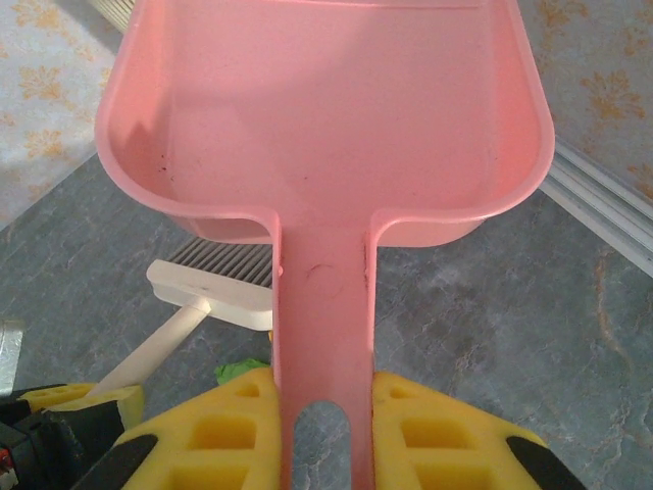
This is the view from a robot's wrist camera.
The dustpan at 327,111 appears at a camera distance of 145 mm.
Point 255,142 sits 142 mm from the camera.
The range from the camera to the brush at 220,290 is 344 mm.
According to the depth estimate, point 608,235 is 327 mm from the camera.
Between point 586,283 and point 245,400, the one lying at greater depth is point 586,283.
